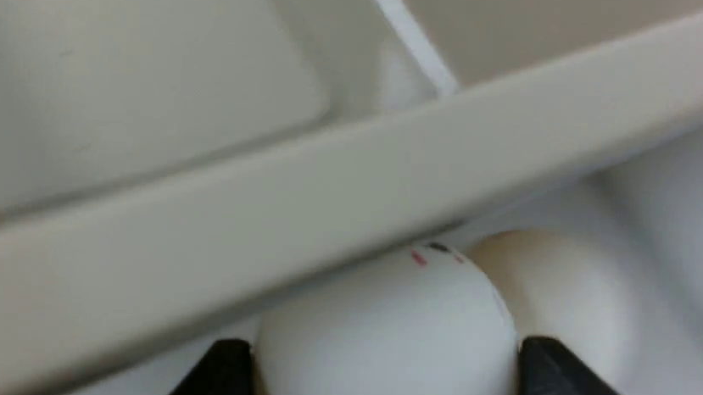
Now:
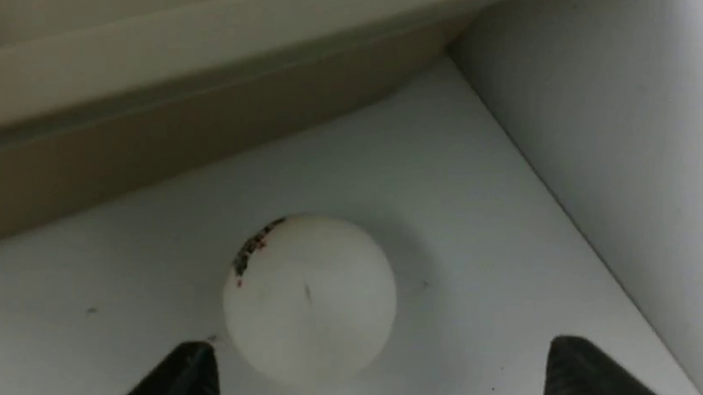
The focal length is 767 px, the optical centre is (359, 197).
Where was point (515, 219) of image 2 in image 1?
[665, 352]
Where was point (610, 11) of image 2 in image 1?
out of view
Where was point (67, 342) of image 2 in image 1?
out of view
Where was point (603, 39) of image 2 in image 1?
out of view
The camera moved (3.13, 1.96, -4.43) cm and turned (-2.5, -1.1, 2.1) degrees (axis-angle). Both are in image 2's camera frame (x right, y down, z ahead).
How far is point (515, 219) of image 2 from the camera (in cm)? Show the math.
Match in image 1: (665, 352)
Lens distortion: small
Corrected for the turn = (665, 352) rotated by (2.5, 1.1, -2.1) degrees = (685, 307)
Shift in x = 685 - 515 = 170 px
Pixels from centre = 685 - 359 = 326 px
Depth = (focal length * move right - pixels from centre * move ahead) / shift = (767 * 3.13 - 326 * (-4.43)) / 170 = (2400.71 - (-1444.18)) / 170 = 3844.89 / 170 = 22.6 cm
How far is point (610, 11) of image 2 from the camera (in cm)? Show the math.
Match in image 1: out of view, so can't triangulate
Depth ~ 21.9 cm
